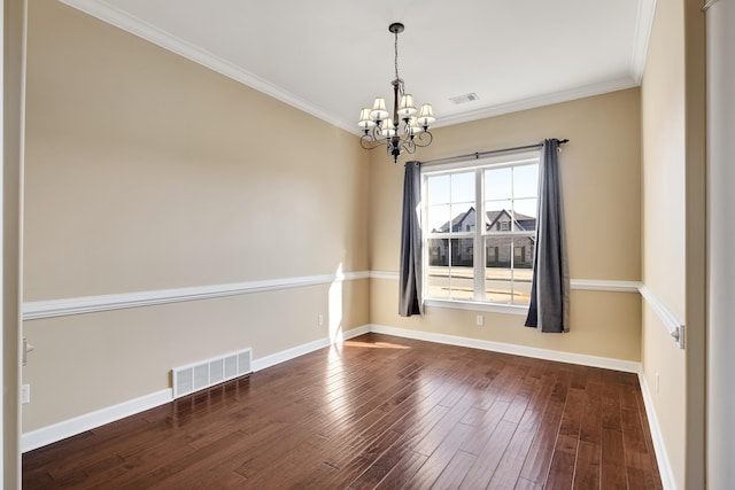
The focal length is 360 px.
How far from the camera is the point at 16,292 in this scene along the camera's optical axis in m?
1.09

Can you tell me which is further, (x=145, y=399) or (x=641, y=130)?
(x=641, y=130)

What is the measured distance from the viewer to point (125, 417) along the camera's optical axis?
8.86ft

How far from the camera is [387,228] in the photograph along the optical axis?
17.5 ft

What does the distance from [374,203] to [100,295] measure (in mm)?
3626

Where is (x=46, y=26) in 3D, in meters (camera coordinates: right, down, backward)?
(-2.11, -1.43, -2.37)

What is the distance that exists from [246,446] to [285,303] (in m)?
1.85

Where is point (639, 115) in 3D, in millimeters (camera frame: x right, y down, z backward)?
(2740, -1309, -3635)

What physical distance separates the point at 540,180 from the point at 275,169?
2982 millimetres

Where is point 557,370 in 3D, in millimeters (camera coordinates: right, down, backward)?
(1992, 1312, -3777)

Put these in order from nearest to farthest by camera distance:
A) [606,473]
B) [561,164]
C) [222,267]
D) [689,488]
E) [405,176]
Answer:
1. [689,488]
2. [606,473]
3. [222,267]
4. [561,164]
5. [405,176]

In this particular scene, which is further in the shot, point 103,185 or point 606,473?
point 103,185

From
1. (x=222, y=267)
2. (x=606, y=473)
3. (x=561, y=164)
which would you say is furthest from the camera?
(x=561, y=164)

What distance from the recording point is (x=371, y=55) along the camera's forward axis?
3.24 meters

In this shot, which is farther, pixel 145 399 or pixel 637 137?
pixel 637 137

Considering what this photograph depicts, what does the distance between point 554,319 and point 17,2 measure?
178 inches

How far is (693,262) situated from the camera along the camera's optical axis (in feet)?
5.05

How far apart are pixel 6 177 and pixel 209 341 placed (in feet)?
8.29

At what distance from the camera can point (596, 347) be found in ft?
12.6

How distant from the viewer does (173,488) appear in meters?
1.95

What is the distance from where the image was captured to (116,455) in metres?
2.25

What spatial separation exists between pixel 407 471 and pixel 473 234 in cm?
318

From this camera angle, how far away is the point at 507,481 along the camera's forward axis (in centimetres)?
202
